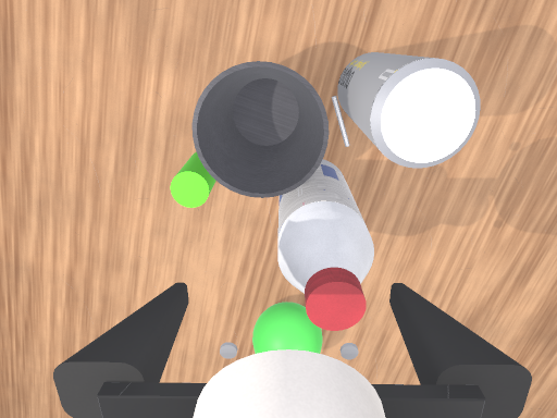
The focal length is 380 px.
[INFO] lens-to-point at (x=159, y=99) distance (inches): 12.3
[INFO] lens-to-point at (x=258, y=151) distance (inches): 12.3
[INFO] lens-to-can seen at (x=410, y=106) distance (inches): 7.2
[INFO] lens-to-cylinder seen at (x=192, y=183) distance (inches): 11.0
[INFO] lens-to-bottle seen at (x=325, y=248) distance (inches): 8.2
